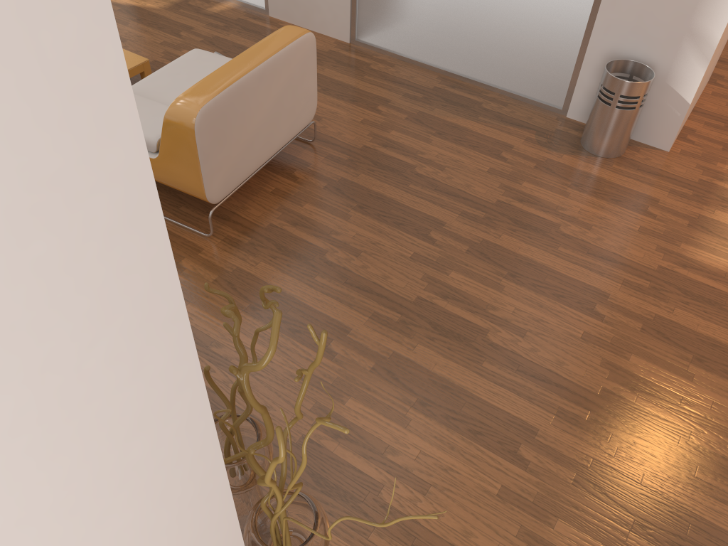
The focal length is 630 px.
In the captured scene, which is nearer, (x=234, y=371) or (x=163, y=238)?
(x=163, y=238)

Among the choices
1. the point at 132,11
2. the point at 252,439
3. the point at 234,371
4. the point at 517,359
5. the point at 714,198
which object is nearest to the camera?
the point at 234,371

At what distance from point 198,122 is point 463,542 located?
1776 millimetres

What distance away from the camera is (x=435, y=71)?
13.3 ft

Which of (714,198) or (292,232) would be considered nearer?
(292,232)

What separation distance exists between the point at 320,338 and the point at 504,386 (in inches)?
54.2

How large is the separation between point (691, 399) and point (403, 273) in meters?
1.22

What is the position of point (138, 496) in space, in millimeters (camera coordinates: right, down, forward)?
(-270, 268, 757)

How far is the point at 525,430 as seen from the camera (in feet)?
7.32

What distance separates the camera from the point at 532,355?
247cm

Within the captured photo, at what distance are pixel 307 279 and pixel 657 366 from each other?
145 centimetres

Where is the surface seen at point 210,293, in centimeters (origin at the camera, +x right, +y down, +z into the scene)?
(-64, 9, 263)

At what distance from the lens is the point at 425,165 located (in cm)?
333

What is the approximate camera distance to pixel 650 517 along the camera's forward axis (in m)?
2.02

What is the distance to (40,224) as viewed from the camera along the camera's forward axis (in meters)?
0.47

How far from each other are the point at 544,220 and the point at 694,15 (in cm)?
122

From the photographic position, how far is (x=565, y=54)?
353 cm

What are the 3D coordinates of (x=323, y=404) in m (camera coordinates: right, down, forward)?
(-0.14, 0.48, 2.27)

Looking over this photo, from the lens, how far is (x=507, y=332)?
2.55 metres

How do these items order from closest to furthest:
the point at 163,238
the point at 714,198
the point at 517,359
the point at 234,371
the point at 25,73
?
1. the point at 25,73
2. the point at 163,238
3. the point at 234,371
4. the point at 517,359
5. the point at 714,198

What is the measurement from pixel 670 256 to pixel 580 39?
1.33 meters

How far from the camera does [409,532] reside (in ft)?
6.43
